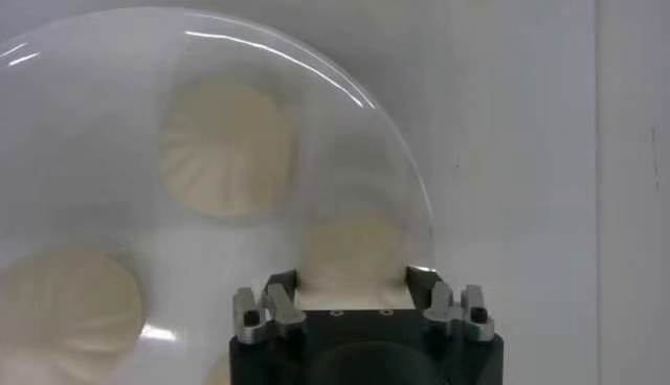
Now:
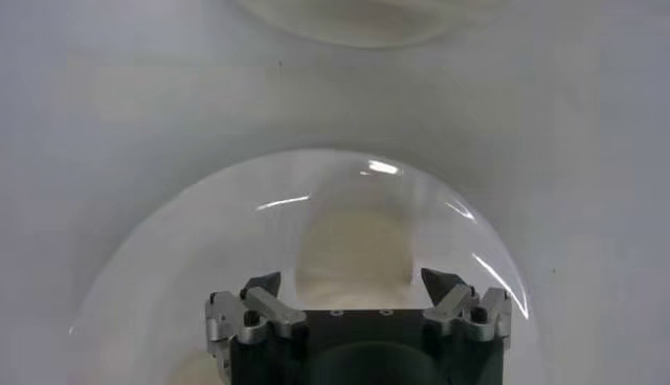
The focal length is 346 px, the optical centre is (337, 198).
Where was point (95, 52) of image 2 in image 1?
out of view
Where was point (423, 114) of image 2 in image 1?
out of view
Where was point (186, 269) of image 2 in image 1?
[12, 148]
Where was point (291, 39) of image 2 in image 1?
out of view
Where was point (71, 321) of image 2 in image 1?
out of view
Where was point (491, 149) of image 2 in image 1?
[380, 30]
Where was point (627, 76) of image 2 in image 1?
out of view
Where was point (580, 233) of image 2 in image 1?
[477, 124]
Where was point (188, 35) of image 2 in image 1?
out of view
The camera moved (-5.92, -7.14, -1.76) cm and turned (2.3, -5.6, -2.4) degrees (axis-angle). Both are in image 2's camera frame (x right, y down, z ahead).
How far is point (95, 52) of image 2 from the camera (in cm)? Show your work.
Match in image 1: out of view, so can't triangulate
Depth by eye ~ 22.5 cm
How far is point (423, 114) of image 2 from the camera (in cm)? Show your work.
Match in image 1: out of view, so can't triangulate
Depth by eye ~ 25.8 cm
